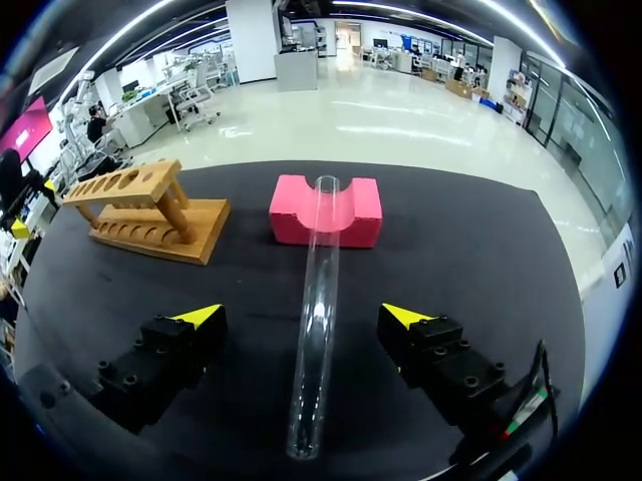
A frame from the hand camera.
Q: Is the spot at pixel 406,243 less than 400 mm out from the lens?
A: yes
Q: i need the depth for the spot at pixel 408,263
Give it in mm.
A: Roughly 157 mm from the viewpoint.
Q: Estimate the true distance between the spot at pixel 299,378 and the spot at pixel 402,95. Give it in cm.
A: Roughly 409.2 cm.
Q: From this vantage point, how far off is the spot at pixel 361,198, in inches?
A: That's 5.9 in.
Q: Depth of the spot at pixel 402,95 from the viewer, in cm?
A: Looks like 287.4 cm.
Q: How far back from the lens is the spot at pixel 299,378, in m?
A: Approximately 0.107 m.
